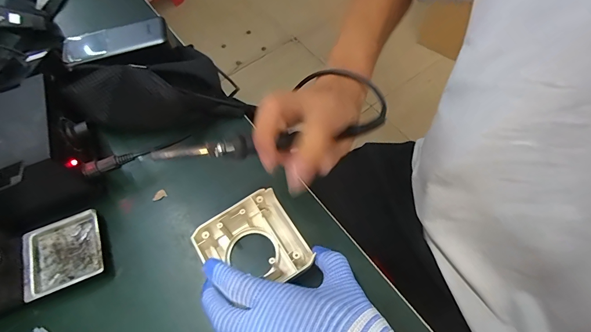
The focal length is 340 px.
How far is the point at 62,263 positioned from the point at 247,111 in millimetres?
252

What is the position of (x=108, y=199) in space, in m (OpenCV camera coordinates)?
(-0.202, 0.037, 0.371)

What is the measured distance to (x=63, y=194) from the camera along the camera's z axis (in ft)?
1.19

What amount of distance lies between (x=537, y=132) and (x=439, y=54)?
1240 millimetres

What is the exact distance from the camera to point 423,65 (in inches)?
54.21

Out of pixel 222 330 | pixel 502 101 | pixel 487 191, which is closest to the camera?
pixel 222 330

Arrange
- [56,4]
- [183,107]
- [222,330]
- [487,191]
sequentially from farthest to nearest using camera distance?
[56,4], [183,107], [487,191], [222,330]

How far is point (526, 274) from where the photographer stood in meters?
0.36

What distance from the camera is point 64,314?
326 millimetres

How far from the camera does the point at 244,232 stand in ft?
1.16

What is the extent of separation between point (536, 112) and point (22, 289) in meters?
0.47

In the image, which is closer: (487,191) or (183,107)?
(487,191)

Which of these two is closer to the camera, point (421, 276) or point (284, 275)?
point (284, 275)

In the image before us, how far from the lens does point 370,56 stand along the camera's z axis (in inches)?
15.03

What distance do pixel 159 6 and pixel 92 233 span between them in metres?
1.71

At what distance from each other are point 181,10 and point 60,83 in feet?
5.33

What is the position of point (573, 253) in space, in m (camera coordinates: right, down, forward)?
(0.238, 0.075, 0.294)

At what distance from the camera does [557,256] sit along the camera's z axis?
31.1 cm

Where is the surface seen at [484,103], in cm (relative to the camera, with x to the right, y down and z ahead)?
(17.8, -5.9, 32.3)

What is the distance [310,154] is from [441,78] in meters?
1.31

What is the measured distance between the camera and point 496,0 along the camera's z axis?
0.29 m

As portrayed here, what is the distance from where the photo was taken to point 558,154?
271 mm

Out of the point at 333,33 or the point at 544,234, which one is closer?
the point at 544,234
